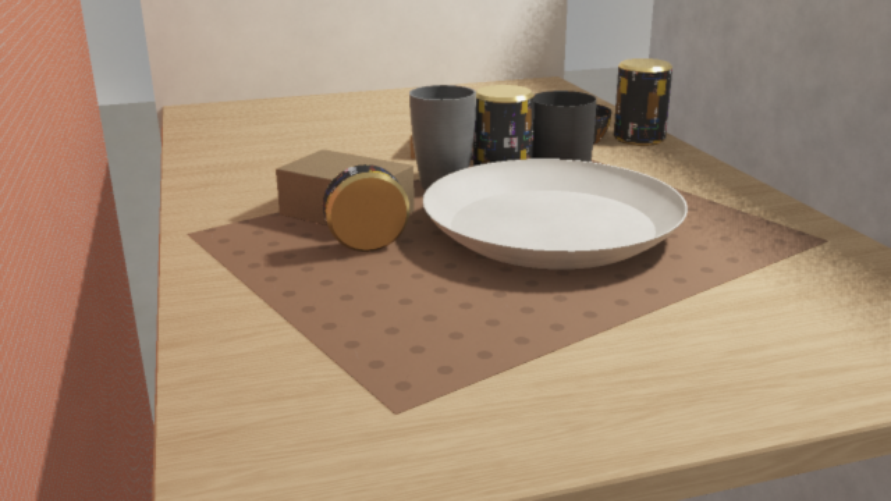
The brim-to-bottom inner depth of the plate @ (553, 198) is 0.029 m.
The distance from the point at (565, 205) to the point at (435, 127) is 0.176 m.
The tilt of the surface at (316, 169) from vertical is 89 deg.
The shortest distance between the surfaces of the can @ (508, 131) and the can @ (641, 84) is 0.191 m.
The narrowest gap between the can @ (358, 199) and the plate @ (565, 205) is 0.019 m.
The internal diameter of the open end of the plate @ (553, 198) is 0.274 m.
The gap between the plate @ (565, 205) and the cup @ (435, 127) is 0.015 m.
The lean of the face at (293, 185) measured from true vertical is 0 deg.
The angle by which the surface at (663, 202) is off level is 46 deg.
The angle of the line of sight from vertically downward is 66 deg.
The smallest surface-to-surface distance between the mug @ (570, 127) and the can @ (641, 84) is 0.103 m.
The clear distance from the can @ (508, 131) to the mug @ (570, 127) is 0.008 m.
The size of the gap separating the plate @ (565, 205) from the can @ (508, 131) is 0.009 m.
